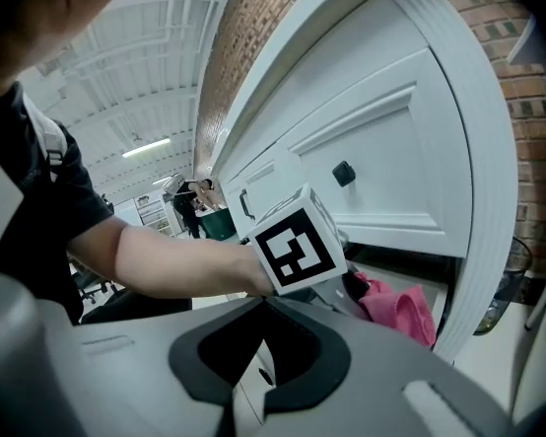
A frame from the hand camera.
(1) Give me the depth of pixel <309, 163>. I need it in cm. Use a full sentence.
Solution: In this image, the depth of pixel <309, 163> is roughly 25.8 cm.
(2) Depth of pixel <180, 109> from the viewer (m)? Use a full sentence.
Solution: The camera is separated from pixel <180, 109> by 2.284 m.
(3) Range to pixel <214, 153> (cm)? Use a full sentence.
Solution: The distance from the camera to pixel <214, 153> is 59.4 cm.
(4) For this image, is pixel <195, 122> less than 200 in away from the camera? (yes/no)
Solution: yes
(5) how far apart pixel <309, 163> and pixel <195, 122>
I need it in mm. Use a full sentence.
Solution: A straight line from pixel <309, 163> to pixel <195, 122> would be 3484 mm long.
